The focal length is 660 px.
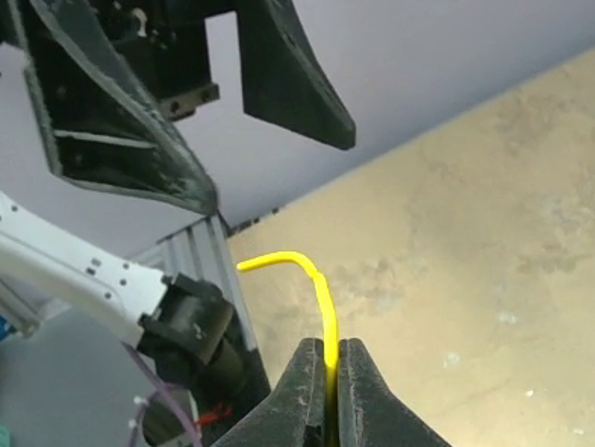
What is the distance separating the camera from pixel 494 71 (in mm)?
906

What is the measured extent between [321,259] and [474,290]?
19.8 cm

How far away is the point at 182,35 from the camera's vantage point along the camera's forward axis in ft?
1.074

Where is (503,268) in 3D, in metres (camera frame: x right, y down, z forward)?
(0.215, 0.047, 0.672)

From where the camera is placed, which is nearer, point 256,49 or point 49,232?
point 256,49

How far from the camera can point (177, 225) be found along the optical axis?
0.932 metres

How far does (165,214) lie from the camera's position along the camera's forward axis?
0.916 metres

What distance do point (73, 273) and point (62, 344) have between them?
1.042 feet

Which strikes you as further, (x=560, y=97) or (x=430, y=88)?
(x=430, y=88)

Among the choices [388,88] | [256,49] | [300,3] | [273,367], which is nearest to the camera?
[256,49]

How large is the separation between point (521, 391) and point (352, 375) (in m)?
0.511

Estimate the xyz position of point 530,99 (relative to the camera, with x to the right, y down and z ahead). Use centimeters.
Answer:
(30.1, -15.9, 84.4)

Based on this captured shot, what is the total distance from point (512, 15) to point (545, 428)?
55.8 centimetres

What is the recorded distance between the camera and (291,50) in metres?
0.317

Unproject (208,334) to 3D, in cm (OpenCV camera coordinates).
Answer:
(-8.2, 10.3, 60.8)

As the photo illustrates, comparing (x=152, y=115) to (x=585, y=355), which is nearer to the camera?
(x=152, y=115)

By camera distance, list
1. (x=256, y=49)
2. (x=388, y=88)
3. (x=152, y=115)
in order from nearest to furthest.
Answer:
(x=152, y=115) → (x=256, y=49) → (x=388, y=88)

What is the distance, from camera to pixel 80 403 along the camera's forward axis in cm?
77.0

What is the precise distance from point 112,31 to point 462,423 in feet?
1.439

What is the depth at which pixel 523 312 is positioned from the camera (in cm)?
62.6

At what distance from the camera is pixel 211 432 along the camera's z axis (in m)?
0.666

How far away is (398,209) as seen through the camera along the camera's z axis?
79.7cm

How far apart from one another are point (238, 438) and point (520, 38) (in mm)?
902
